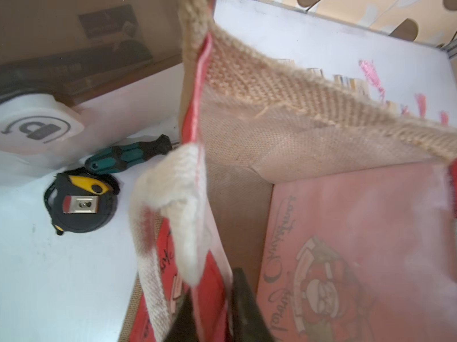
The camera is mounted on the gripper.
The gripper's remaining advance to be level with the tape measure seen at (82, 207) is 11.3 centimeters.
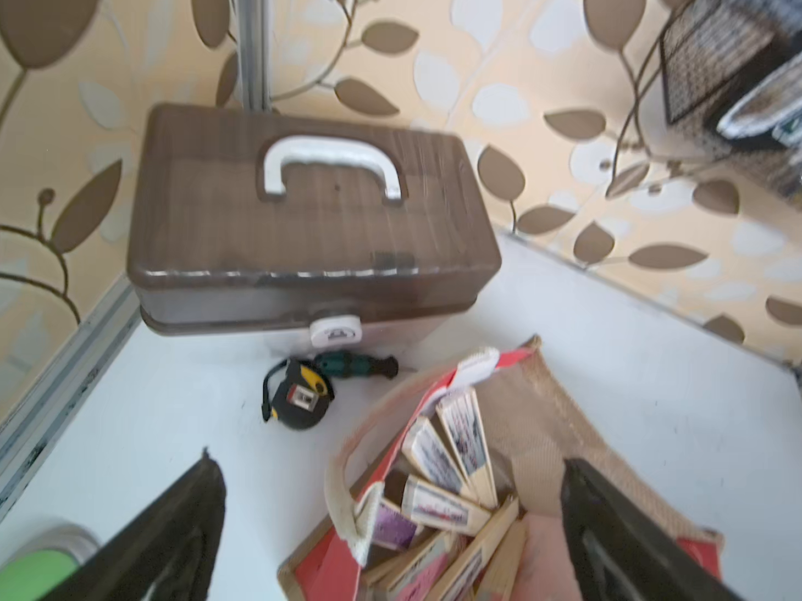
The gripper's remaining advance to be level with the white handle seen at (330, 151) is 28.9 centimeters.
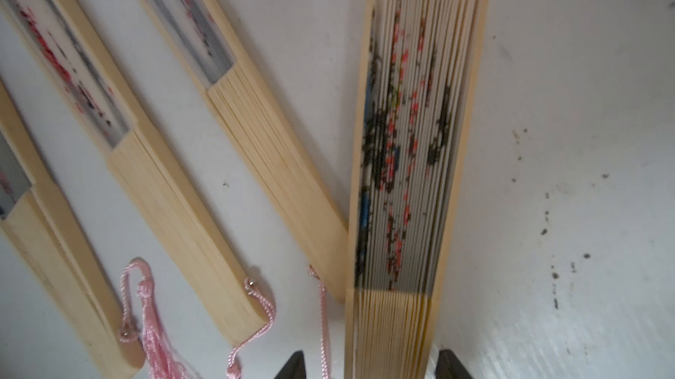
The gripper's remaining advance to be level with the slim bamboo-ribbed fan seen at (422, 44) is 4.1 centimeters.
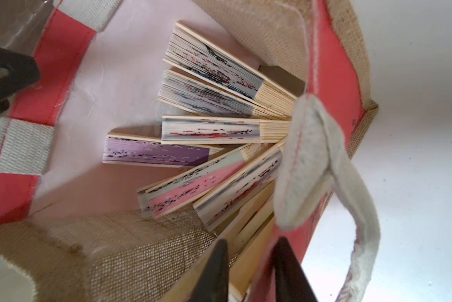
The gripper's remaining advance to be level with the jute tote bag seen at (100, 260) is 5.5 centimeters.
